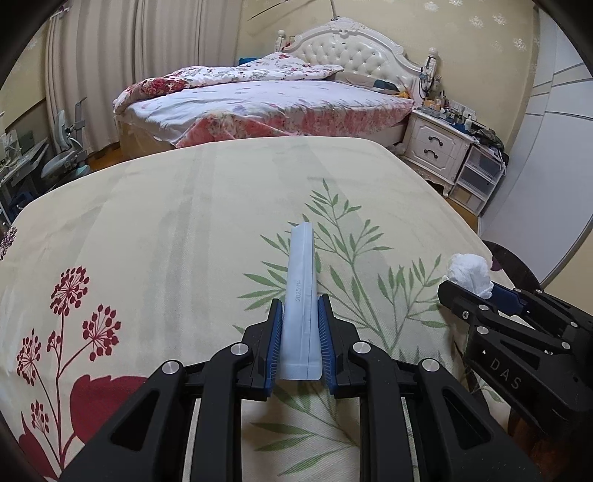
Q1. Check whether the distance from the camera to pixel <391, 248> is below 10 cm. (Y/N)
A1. N

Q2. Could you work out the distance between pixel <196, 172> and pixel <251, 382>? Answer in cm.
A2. 25.4 cm

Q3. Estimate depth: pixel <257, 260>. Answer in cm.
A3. 16.6 cm

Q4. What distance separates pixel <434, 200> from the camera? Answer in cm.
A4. 25.4 cm

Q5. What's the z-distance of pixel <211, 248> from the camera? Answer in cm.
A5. 16.9 cm

